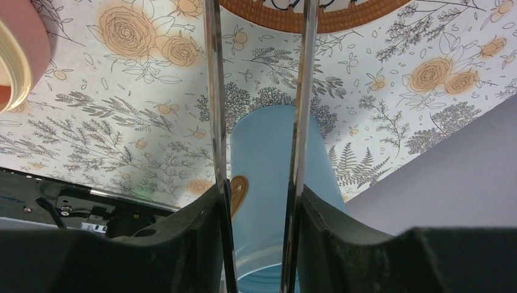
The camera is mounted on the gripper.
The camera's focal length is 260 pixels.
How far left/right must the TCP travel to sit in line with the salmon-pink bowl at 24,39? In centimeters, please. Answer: 15.1 centimeters left
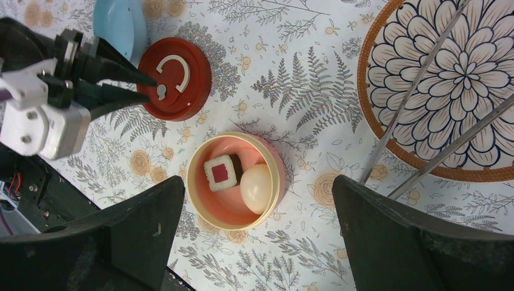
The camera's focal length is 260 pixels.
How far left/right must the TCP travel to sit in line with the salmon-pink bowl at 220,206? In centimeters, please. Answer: 4.9 centimeters left
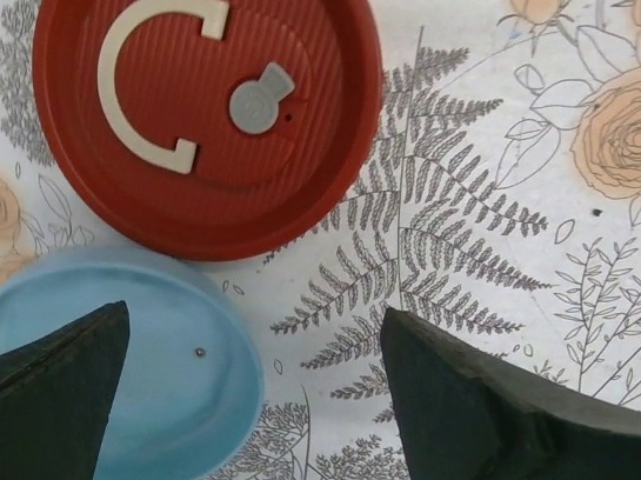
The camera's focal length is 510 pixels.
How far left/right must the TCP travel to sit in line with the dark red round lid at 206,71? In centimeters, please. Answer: 1.4 centimeters left
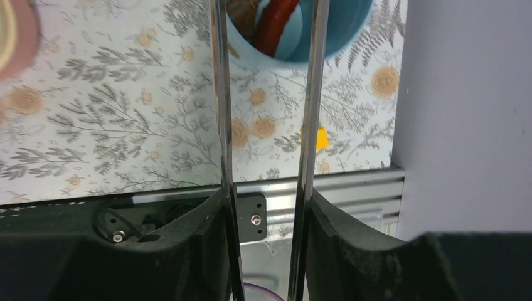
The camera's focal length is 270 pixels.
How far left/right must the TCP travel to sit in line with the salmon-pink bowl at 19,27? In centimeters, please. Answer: 21.9 centimeters left
